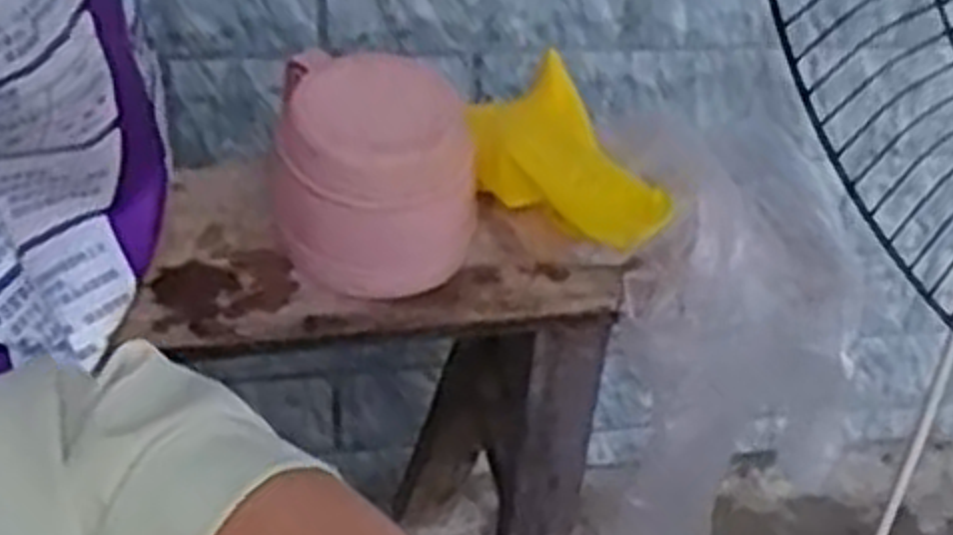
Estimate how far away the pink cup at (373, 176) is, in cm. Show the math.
Endpoints: (376, 53), (376, 302)
Real size ≈ 13.8 cm
Size in the image = 302 − 53 = 249 px
Focal length ≈ 1330 px
Distance = focal length × real size / size in the image = 1330 × 13.8 / 249 = 73.7 cm
